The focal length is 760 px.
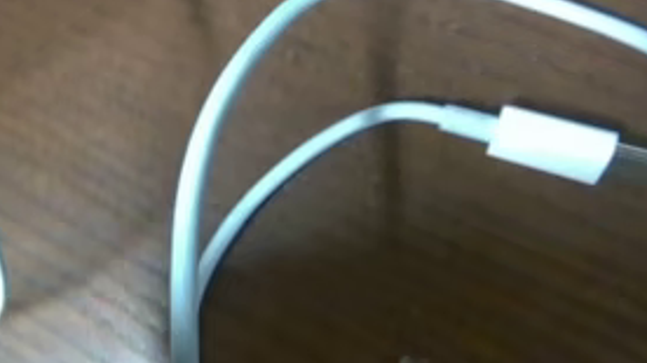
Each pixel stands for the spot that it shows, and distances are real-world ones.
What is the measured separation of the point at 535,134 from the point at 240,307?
0.180ft

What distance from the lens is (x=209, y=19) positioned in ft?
0.459

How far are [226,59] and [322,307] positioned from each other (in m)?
0.047

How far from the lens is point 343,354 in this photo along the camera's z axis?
130 mm

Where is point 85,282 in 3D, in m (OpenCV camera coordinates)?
(-0.044, 0.019, 0.135)

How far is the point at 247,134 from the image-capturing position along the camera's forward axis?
0.447ft

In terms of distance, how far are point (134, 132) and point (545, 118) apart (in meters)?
0.069

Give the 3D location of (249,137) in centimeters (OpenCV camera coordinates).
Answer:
(-1.4, -0.8, 13.6)

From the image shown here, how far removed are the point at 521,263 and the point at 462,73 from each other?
3.2 cm

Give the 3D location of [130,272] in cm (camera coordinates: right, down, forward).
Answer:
(-3.5, 1.7, 13.5)

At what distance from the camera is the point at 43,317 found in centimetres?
13.5

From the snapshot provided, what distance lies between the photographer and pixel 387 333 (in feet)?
0.425

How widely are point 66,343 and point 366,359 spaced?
0.054 meters

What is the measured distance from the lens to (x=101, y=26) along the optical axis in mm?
142

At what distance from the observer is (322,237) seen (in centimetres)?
13.3

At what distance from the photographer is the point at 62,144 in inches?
5.49

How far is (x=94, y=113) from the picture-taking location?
13.9 centimetres

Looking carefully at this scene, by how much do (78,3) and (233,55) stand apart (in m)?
0.034
